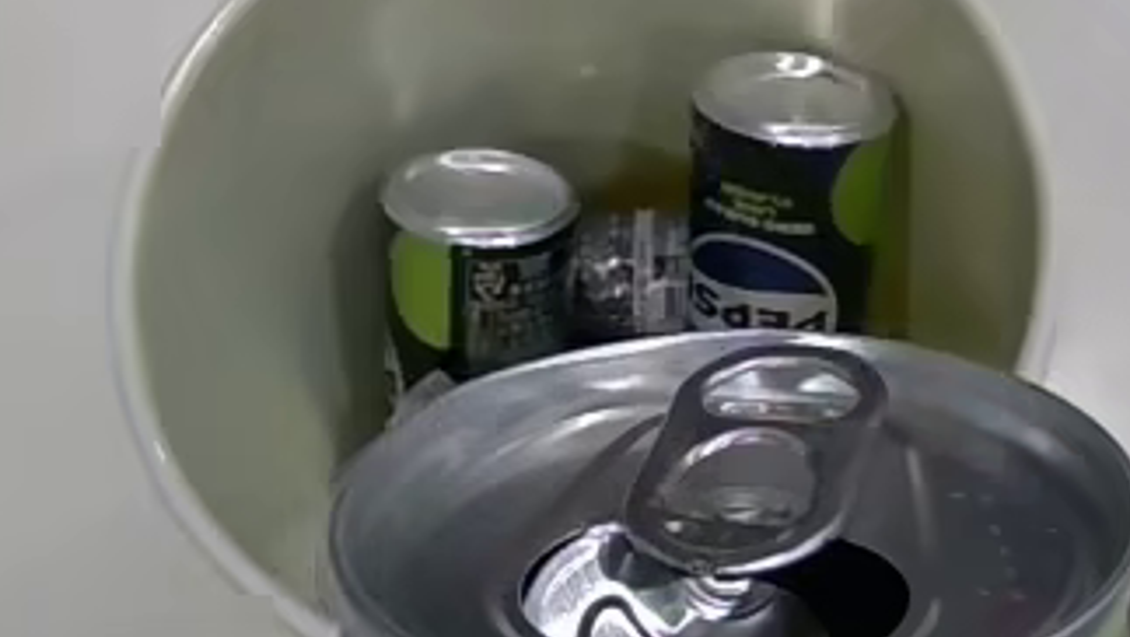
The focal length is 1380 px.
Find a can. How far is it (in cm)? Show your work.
Pixel: (785, 180)
Edge pixels: (690, 189), (883, 197)
Apparent span = sqrt((883 - 690)^2 + (197 - 189)^2) = 193 px
True span ≈ 5.0 cm
Depth = focal length * true span / apparent span = 1380 * 5.0 / 193 = 35.8 cm
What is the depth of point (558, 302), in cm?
36.7
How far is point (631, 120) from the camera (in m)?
0.408
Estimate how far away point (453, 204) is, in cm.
36.2
